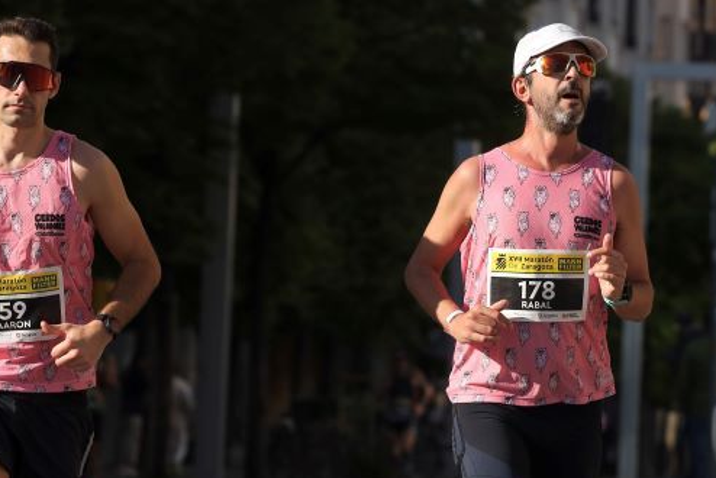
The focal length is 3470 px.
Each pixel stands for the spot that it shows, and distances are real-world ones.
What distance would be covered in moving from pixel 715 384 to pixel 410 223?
85.5 feet

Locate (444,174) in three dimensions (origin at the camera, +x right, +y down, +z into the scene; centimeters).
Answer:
(136, -102, 5484)

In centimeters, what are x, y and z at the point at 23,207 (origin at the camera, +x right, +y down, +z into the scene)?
(-84, -8, 876)

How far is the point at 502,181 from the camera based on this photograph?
9.01 meters

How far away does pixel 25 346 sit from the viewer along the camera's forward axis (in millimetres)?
8668

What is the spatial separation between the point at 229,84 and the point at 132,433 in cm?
833

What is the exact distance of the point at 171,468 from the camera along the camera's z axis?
40.9m

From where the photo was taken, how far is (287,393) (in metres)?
71.8

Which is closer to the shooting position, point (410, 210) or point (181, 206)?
point (181, 206)

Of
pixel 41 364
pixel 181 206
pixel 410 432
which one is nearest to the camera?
pixel 41 364

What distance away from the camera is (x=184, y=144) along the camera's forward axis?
126 feet

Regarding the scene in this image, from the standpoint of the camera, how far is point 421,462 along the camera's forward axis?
156ft

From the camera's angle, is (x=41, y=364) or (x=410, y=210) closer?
(x=41, y=364)

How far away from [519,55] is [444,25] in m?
35.3

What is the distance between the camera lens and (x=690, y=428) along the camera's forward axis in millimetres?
27223

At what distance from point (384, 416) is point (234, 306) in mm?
6188

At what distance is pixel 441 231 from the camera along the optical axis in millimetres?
9100

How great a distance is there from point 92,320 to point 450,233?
1011 mm

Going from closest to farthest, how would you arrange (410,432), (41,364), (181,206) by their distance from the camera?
1. (41,364)
2. (181,206)
3. (410,432)

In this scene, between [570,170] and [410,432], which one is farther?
[410,432]

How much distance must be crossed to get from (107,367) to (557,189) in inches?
1316

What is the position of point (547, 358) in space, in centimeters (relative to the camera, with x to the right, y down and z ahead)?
(48, 31, 886)

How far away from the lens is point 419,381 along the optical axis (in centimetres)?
4683
